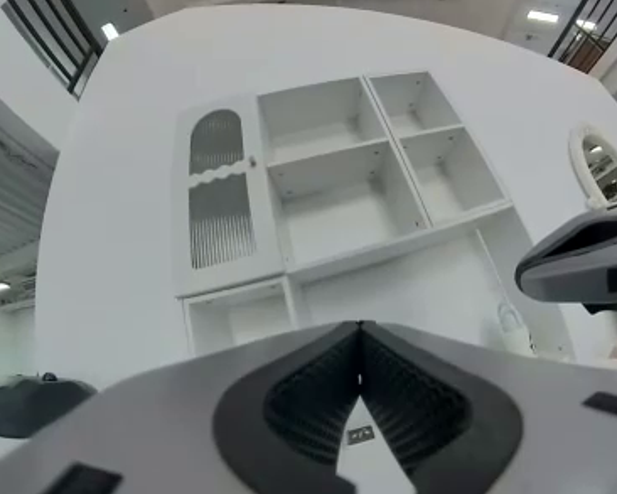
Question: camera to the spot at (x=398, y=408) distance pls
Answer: 86 millimetres.

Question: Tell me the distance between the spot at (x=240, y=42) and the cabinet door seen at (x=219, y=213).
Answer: 1266 millimetres.

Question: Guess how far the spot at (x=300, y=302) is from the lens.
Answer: 748 millimetres.

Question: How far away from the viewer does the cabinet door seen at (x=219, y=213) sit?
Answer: 695 millimetres.

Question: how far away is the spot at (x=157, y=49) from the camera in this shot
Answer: 1344 millimetres.

